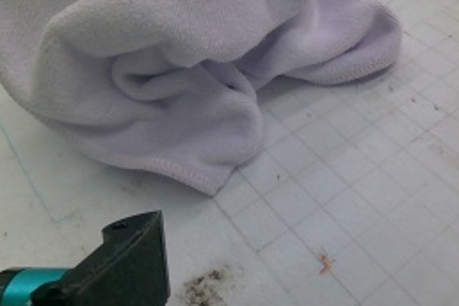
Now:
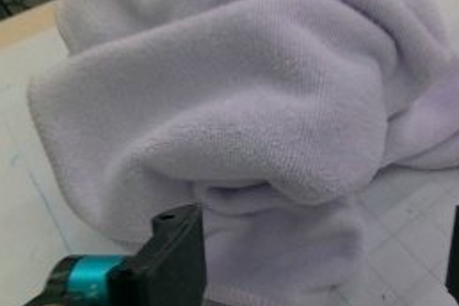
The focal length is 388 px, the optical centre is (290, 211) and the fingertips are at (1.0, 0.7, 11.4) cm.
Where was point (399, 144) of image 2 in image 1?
[293, 52]
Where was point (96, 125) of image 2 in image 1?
[27, 16]
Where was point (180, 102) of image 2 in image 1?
out of view
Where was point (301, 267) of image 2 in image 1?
[205, 141]
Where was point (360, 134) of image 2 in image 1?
[231, 10]
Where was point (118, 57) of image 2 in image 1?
out of view
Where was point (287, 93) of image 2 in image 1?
out of view
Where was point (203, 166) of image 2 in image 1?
[107, 34]
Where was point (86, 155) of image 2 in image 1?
[19, 43]
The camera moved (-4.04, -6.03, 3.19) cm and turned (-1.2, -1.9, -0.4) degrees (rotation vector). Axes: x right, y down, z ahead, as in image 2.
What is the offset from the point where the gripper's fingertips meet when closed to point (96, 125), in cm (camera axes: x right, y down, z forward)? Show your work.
In image 1: (27, 16)
Lens distortion: small
Corrected for the turn = (27, 16) rotated by (1.2, 1.9, 0.4) degrees = (44, 8)
Disparity in y = 8 − 125 = -117 px
Pixels from centre = 8 − 211 = -203 px
Depth = (focal length × move down − pixels from centre × move ahead) ÷ disparity = (388 × (-6.03) − (-203) × 3.19) ÷ (-117) = (-2339.64 − (-647.57)) ÷ (-117) = -1692.07 ÷ (-117) = 14.5 cm
Right of the camera = (x − centre x) × depth ÷ focal length = (96 − 290) × 14.5 ÷ 388 = -7.2 cm
Down from the camera = (y − centre y) × depth ÷ focal length = (125 − 211) × 14.5 ÷ 388 = -3.2 cm
Offset = (right, down, depth) − fingertips = (-7.2, -3.2, 14.5) − (1.0, 0.7, 11.4) = (-8.2, -3.9, 3.1) cm
Between the fingers? no
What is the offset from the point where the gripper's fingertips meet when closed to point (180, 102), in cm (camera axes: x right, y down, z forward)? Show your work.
In image 1: out of view, so can't triangulate
Estimated depth ≈ 13.5 cm
Right of the camera = (x − centre x) × depth ÷ focal length = (180 − 290) × 13.5 ÷ 388 = -3.8 cm
Down from the camera = (y − centre y) × depth ÷ focal length = (102 − 211) × 13.5 ÷ 388 = -3.8 cm
Offset = (right, down, depth) − fingertips = (-3.8, -3.8, 13.5) − (1.0, 0.7, 11.4) = (-4.8, -4.5, 2.1) cm
Between the fingers? no
